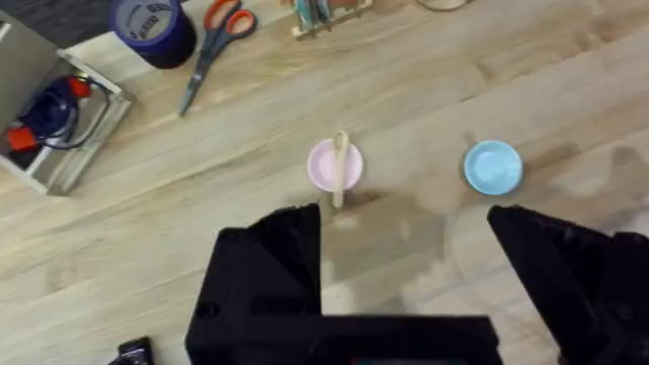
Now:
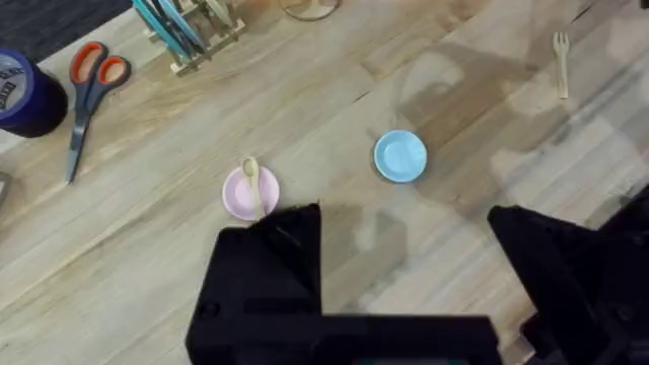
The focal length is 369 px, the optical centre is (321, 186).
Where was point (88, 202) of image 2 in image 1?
[191, 136]
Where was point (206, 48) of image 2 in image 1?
[329, 18]
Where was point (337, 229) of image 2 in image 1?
[408, 223]
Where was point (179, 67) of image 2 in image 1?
[300, 32]
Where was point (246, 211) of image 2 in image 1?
[326, 182]
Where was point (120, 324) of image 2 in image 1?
[191, 251]
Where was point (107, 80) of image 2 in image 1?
[234, 31]
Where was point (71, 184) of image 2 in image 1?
[181, 117]
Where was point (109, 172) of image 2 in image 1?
[214, 115]
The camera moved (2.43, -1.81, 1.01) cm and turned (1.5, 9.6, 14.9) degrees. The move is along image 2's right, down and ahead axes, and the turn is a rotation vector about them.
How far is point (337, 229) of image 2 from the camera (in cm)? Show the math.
Same point in image 1: (408, 223)
Lens distortion: small
With the camera's turn undone = (408, 223) rotated by (-1.5, -9.6, -14.9) degrees = (353, 216)
Disparity in x = 353 - 337 = 16 px
Pixels from centre = 353 - 321 = 32 px
Depth = (focal length * move right - pixels from centre * move ahead) / disparity = (369 * 2.43 - 32 * 1.01) / 16 = (896.67 - 32.32) / 16 = 864.35 / 16 = 54.0 cm
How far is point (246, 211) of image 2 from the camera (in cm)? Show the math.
Same point in image 1: (326, 182)
Lens distortion: small
With the camera's turn undone = (326, 182) rotated by (-1.5, -9.6, -14.9) degrees = (264, 198)
Disparity in x = 264 - 246 = 18 px
Pixels from centre = 264 - 321 = -57 px
Depth = (focal length * move right - pixels from centre * move ahead) / disparity = (369 * 2.43 - (-57) * 1.01) / 18 = (896.67 - (-57.57)) / 18 = 954.24 / 18 = 53.0 cm
